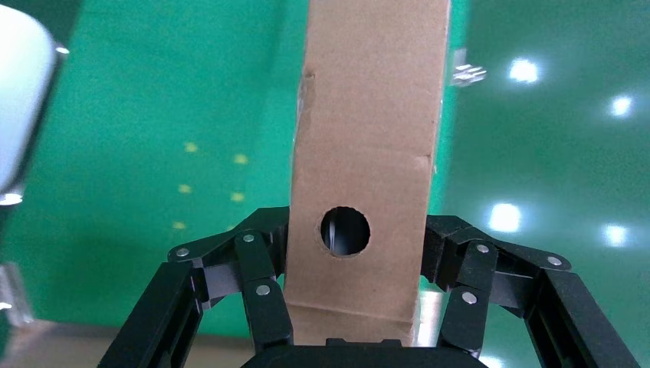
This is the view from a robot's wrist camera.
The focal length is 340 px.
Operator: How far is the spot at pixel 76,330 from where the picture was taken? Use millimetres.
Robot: From the viewpoint of this photo, the spot at pixel 76,330 is 443 millimetres away.
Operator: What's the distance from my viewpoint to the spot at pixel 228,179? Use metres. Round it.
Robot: The z-distance from the camera to the spot at pixel 228,179 is 0.51 metres.
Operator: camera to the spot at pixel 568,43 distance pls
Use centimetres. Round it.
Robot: In camera coordinates, the spot at pixel 568,43 has a depth of 71 centimetres.
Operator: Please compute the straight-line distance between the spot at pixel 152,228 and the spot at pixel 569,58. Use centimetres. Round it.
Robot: The Euclidean distance from the spot at pixel 152,228 to the spot at pixel 569,58 measures 87 centimetres.
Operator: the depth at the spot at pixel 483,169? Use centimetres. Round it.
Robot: The camera sees the spot at pixel 483,169 at a depth of 64 centimetres.
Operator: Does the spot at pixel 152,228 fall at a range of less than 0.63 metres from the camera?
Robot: Yep
